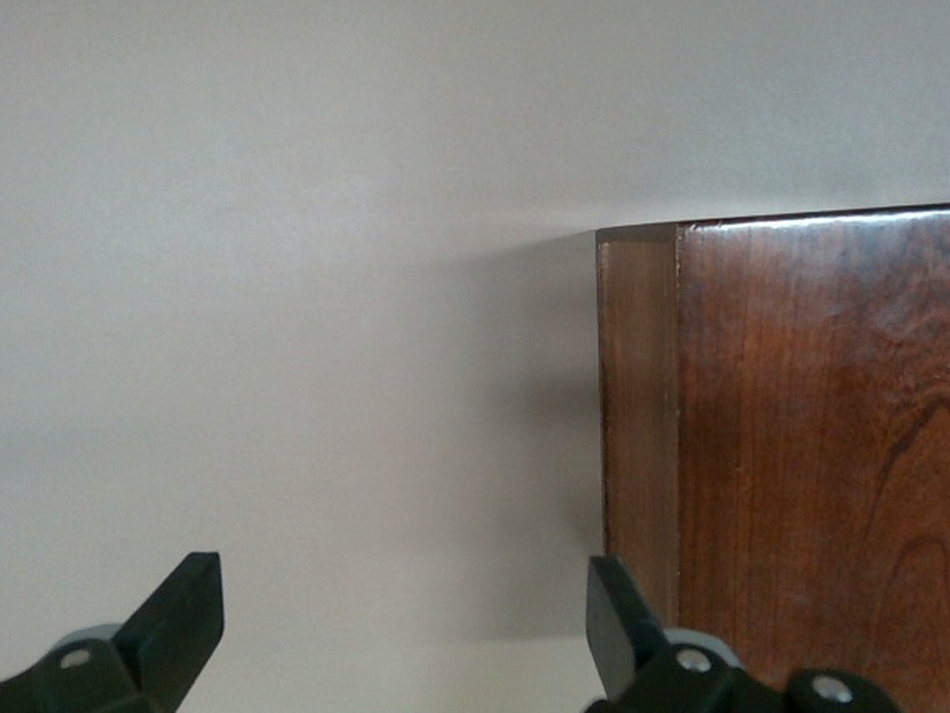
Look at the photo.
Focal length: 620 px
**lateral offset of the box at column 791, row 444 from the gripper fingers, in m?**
Right by 0.223m.

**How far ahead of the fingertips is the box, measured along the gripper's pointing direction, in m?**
Around 0.213m.

